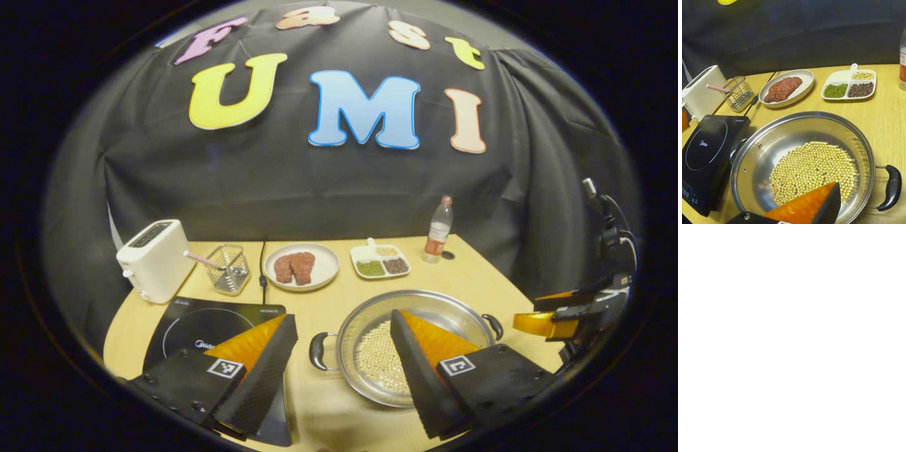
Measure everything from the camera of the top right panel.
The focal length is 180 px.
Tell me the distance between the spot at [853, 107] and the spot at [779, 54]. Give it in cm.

approx 45.0 cm

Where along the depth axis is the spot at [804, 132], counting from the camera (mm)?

The depth is 375 mm.

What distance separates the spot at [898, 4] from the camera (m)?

Looks like 0.367 m.

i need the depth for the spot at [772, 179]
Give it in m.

Approximately 0.338 m.

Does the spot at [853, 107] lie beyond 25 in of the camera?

no

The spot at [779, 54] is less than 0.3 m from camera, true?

no

